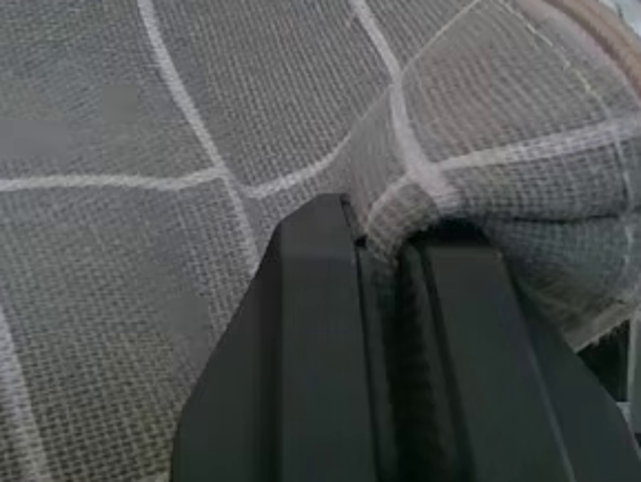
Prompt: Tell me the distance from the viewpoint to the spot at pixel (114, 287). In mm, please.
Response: The spot at pixel (114, 287) sits about 105 millimetres away.

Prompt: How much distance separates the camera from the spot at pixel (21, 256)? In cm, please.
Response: Approximately 10.4 centimetres.

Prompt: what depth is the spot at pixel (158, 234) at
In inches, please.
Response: Roughly 4.5 inches from the viewpoint.

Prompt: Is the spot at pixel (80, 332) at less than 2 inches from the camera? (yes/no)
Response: No.

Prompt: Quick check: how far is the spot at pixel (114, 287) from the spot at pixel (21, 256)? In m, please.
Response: I'd say 0.012 metres.

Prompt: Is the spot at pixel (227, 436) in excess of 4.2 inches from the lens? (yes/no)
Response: No.

